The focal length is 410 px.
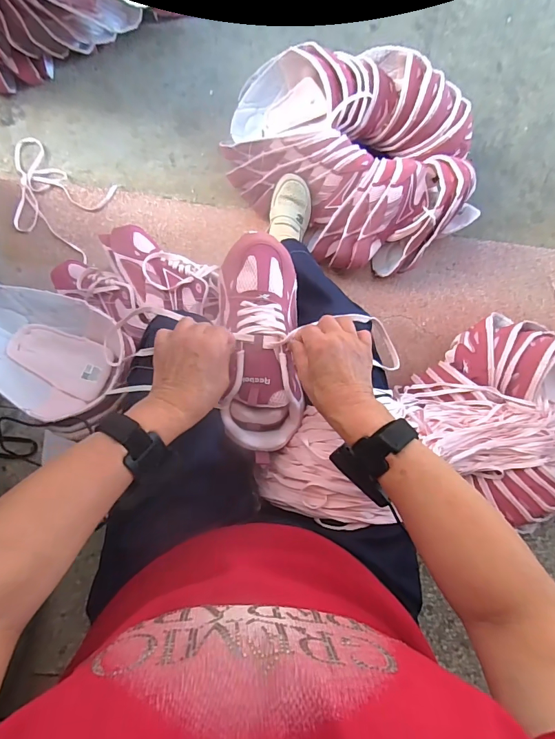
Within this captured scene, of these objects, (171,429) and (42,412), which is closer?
(171,429)

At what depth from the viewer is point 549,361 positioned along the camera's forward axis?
781mm

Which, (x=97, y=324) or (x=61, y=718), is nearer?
(x=61, y=718)

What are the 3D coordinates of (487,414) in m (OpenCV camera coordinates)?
(0.391, 0.084, 0.760)

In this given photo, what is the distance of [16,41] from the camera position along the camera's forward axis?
0.90 metres

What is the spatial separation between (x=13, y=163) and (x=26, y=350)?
0.64 m

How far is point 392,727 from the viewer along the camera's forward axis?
0.17 meters

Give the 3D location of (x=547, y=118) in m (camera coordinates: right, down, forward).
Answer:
(0.757, -0.705, 1.145)

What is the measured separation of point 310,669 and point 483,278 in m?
1.00

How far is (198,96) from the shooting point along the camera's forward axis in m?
1.03

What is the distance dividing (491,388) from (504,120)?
815mm

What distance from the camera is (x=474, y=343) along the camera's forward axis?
0.82 metres

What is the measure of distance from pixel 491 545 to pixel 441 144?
35.96 inches

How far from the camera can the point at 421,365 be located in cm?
91.2

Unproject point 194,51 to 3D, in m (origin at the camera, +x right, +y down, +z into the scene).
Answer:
(-0.216, -0.830, 1.065)

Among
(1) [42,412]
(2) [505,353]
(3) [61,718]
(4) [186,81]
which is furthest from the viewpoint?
(4) [186,81]

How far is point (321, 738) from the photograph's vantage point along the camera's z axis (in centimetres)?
17.1

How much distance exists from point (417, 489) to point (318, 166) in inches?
28.79

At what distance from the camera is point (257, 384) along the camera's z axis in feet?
1.49

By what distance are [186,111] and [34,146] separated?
0.37 m

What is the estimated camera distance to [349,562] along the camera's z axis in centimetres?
40.0

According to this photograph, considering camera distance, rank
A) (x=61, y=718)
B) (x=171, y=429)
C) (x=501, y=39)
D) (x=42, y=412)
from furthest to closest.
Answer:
(x=501, y=39) → (x=42, y=412) → (x=171, y=429) → (x=61, y=718)

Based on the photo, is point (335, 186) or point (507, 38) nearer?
point (335, 186)
